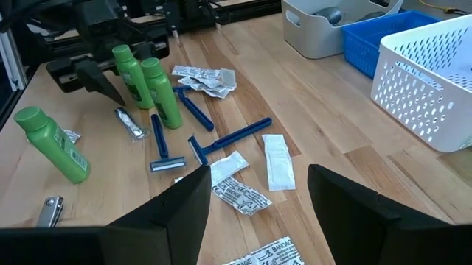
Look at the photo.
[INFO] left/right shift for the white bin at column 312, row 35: 11.5cm right
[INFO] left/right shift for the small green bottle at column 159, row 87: 11.1cm left
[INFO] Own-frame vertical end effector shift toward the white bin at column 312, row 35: Up
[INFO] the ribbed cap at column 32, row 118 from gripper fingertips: 24.3cm
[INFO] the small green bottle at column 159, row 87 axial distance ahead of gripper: 19.8cm
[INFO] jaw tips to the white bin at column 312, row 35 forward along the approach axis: 35.7cm
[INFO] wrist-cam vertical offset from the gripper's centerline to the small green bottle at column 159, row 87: 0.4cm up
